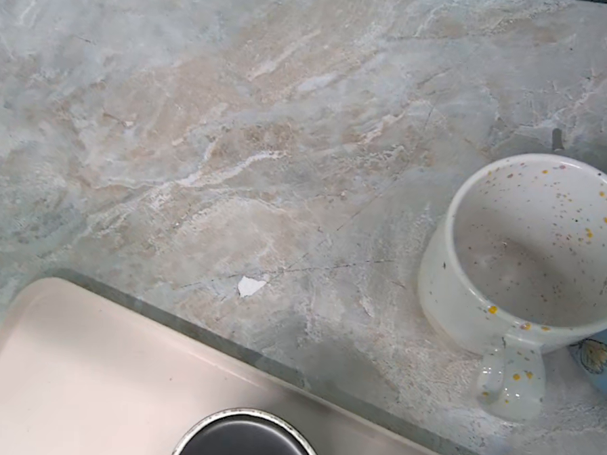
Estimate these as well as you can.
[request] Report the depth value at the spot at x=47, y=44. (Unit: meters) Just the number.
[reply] 0.454
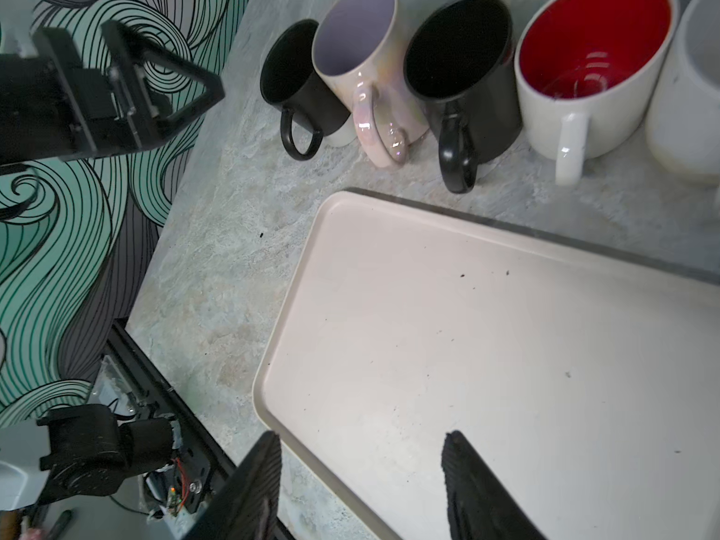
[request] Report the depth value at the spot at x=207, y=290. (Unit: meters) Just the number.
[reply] 0.492
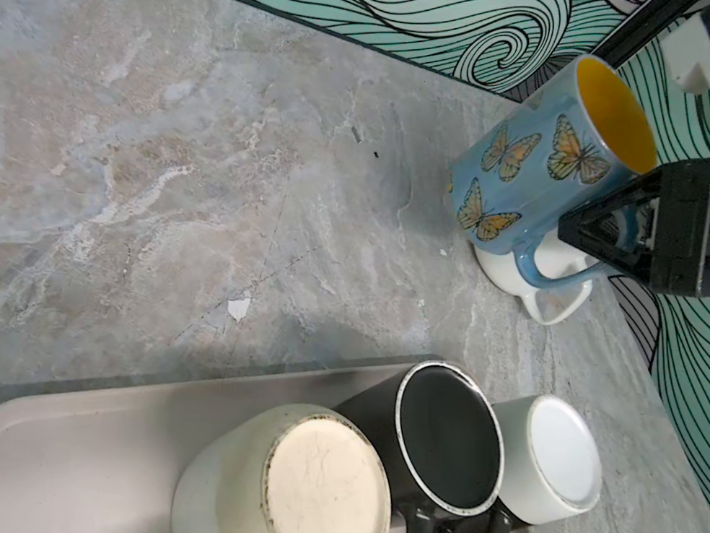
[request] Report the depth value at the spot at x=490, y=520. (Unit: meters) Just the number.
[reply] 0.301
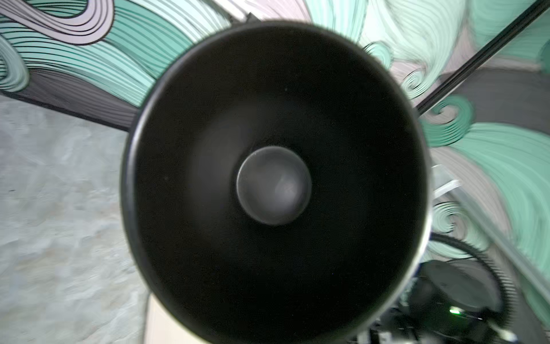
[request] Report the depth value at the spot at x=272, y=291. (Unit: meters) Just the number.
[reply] 0.085
